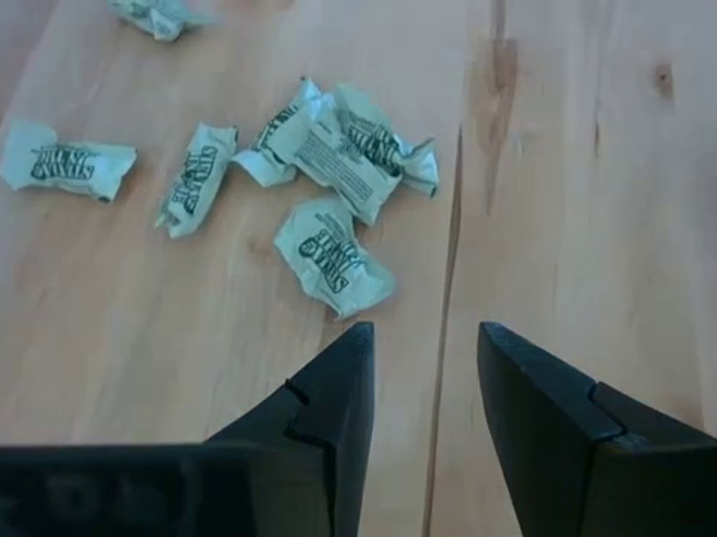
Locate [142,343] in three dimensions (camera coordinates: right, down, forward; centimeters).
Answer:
(-8.2, 2.9, 19.0)

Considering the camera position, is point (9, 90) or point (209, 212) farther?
point (9, 90)

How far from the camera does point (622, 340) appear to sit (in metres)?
0.162

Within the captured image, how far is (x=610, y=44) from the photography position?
0.205 meters

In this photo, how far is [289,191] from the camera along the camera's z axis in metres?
0.204

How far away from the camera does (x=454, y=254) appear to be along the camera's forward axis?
7.19 inches

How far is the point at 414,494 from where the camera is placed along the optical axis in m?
0.156

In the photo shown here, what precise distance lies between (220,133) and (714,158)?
200 millimetres

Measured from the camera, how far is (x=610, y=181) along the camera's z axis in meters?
0.183

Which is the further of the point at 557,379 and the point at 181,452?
the point at 557,379

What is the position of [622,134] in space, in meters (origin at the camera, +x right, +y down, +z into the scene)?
(0.107, -0.054, 0.189)

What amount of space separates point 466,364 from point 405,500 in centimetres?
4.9

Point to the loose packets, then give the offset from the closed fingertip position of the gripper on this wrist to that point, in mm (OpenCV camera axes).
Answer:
(320, 157), offset (-32, -63, 87)

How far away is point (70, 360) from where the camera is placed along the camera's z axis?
0.193 m

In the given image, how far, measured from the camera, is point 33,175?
0.718ft

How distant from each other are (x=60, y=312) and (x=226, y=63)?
0.435ft

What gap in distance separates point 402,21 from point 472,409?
0.178 m

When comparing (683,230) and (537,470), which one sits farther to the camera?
(683,230)
